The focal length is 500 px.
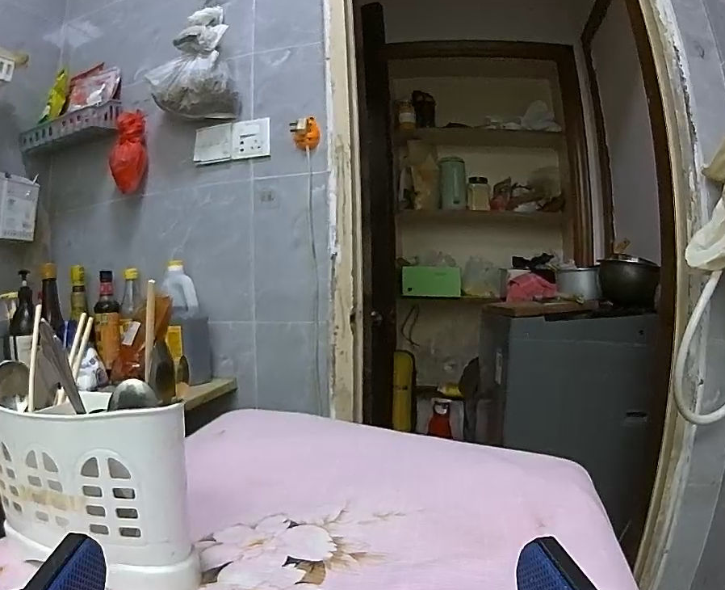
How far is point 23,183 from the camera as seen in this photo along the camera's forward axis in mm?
929

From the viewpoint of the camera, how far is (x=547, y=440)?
1.24 m

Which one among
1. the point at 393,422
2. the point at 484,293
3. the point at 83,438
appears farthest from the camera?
the point at 484,293

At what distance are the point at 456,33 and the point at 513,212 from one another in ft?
2.90

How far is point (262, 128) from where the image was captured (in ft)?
3.23

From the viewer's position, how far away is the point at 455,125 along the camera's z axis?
215.5 centimetres

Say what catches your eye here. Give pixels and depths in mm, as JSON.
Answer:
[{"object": "holder", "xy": [97, 486], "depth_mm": 259}]

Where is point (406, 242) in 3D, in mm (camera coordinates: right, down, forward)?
(203, -243, 2287)

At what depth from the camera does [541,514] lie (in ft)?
1.27

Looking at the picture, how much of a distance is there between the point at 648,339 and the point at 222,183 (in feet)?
3.76

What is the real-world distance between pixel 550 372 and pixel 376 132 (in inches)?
43.72

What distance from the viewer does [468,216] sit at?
2.23 metres

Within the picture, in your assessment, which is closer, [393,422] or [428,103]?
[393,422]

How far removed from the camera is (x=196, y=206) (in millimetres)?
1015

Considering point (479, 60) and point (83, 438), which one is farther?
point (479, 60)

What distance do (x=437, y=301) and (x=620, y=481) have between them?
1.20 metres

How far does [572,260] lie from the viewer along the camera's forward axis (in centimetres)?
202.7

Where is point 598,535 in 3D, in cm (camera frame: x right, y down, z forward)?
(20.3, 18.6, 34.3)
